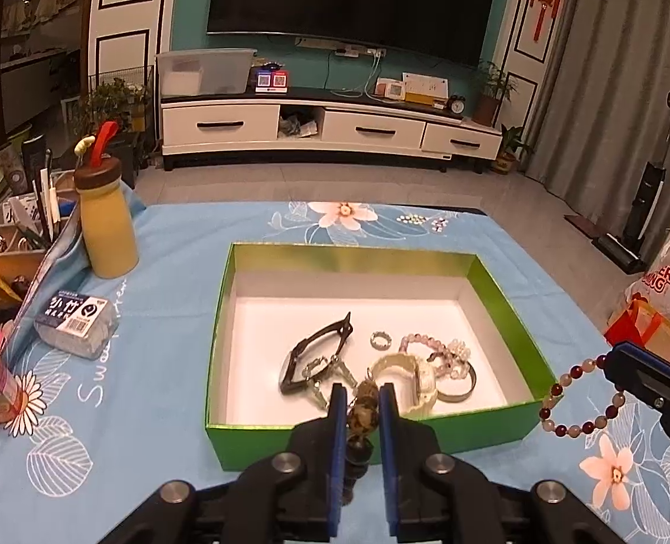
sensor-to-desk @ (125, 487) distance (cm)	21
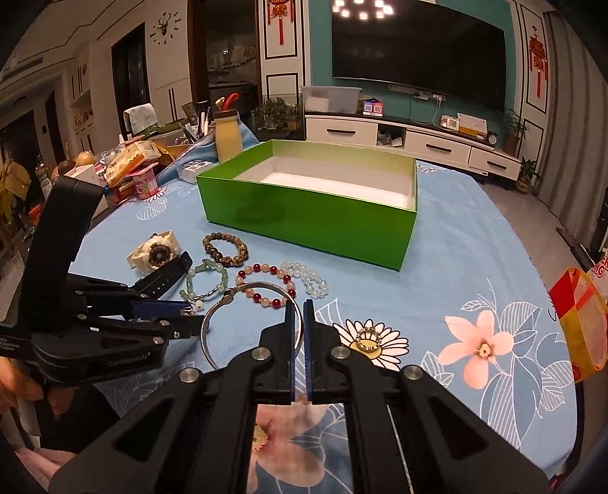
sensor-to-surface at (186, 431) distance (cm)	4
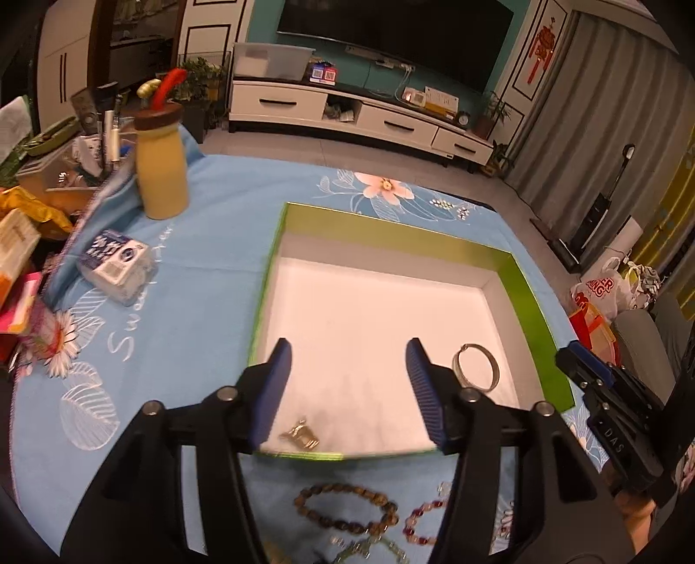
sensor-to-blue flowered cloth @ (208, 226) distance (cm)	29
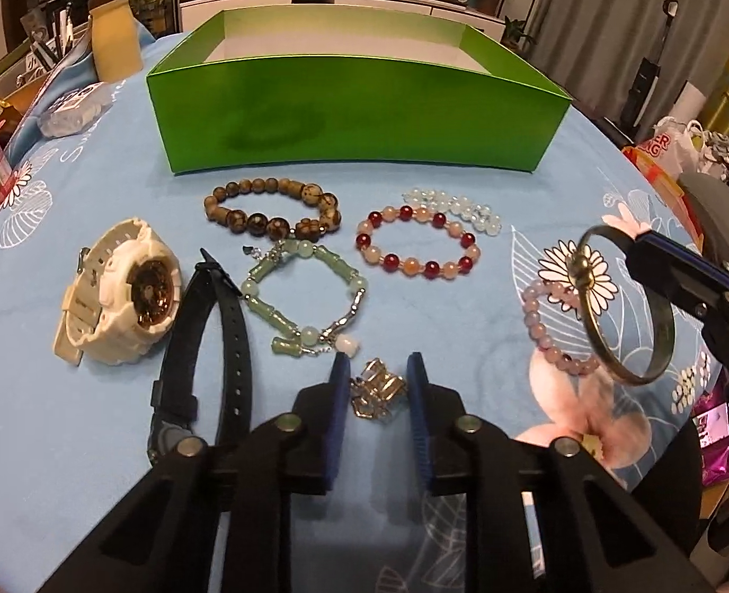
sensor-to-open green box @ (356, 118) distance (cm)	17
